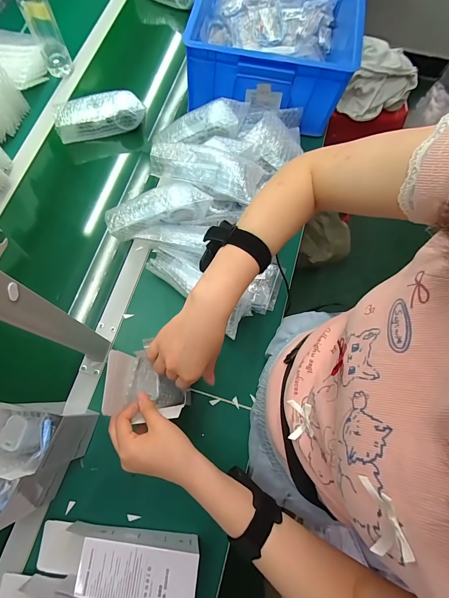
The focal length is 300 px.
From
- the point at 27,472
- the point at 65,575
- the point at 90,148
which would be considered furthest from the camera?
the point at 90,148

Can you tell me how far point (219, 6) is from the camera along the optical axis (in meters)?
0.721

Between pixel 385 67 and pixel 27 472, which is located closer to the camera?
pixel 27 472

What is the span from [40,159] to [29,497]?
781mm

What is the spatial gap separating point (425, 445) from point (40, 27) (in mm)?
1040

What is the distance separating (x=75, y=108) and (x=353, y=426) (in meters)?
0.797

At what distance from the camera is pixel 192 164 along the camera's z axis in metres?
0.536

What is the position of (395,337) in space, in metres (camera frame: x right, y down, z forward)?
(0.118, 0.028, 0.226)

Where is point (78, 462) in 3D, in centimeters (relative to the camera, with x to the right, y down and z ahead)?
(-25.0, 27.8, 47.6)

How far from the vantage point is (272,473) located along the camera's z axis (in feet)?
1.458

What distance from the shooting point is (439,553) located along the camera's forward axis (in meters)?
0.169

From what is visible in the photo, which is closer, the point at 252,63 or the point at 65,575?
the point at 65,575

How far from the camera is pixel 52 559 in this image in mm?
434

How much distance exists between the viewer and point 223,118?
0.580 metres

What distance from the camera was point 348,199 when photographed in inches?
12.27

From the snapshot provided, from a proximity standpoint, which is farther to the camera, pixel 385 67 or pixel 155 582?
pixel 385 67

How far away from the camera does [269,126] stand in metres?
0.589

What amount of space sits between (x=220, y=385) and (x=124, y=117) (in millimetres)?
632

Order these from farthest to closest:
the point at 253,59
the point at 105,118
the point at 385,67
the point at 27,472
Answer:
the point at 385,67 > the point at 105,118 > the point at 253,59 > the point at 27,472

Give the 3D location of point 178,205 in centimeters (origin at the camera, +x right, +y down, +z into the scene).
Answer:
(-9.1, -17.3, 54.7)

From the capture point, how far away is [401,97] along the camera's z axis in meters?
1.001

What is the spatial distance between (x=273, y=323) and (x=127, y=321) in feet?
0.931

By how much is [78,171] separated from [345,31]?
77.0cm
